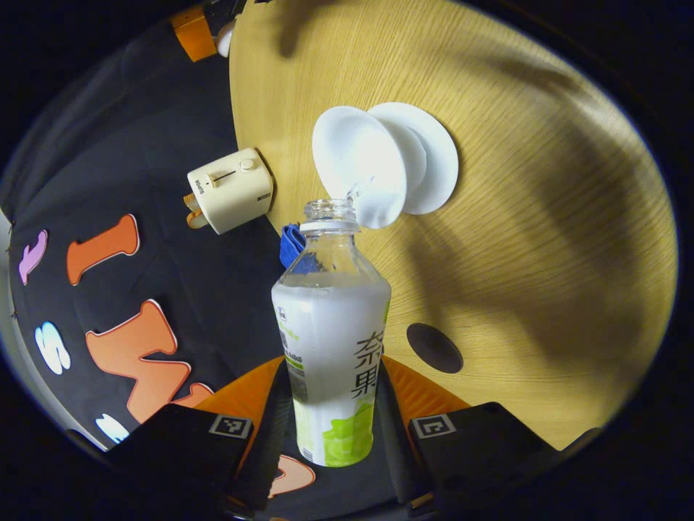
<question>Is the white teacup @ (359, 165) less than 0.11 m away from where the picture was taken? (yes/no)</question>
<answer>No</answer>
<question>Is the towel @ (290, 244) at a shallower depth than the toaster @ (229, 189)? (yes/no)</question>
<answer>No</answer>
<question>How much distance separates the camera from the dark round coaster @ (435, 347)? In metres, please.</question>
<answer>Approximately 0.304 m</answer>
<question>What's the range from the camera to point (398, 294)? In metres, please.</question>
<answer>Approximately 0.315 m</answer>
<question>In this picture, how far from the camera is point (325, 108)? In metres, please.</question>
<answer>Approximately 0.206 m</answer>
<question>I need to know which of point (306, 200) and point (481, 320) is farther from the camera.</question>
<answer>Point (306, 200)</answer>
<question>In terms of distance from the camera, does point (458, 144) exceed point (210, 320)? (yes/no)</question>
<answer>No</answer>
<question>Along the viewing direction, how far away is point (468, 183)? In metres, please.</question>
<answer>Approximately 0.147 m</answer>
